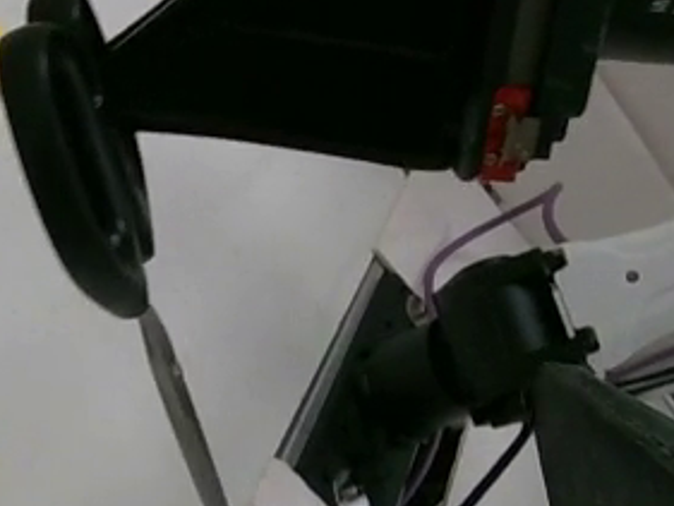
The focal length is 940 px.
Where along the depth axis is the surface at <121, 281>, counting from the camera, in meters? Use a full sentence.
Relative to the camera, the surface at <121, 281> sits at a depth of 0.171 m.

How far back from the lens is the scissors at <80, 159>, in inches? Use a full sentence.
The scissors at <80, 159> is at a depth of 6.3 in.

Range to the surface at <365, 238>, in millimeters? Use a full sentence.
The surface at <365, 238> has a depth from the camera of 671 mm.

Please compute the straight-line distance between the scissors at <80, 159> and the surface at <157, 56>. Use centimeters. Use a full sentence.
The direct distance between the scissors at <80, 159> and the surface at <157, 56> works out to 4.8 cm.

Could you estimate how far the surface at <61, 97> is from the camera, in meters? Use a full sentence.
The depth of the surface at <61, 97> is 0.157 m.

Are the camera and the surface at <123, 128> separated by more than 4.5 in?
Yes.

